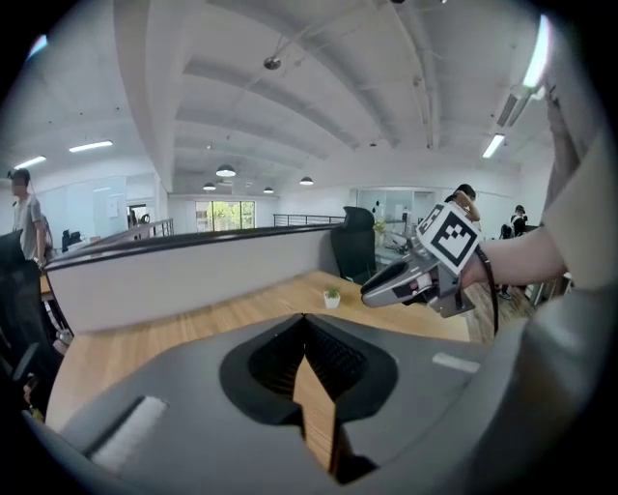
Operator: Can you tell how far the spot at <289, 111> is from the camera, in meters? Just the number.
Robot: 2.94
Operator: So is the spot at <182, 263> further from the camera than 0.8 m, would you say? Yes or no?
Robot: no
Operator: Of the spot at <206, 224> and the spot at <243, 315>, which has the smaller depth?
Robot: spot at <243, 315>
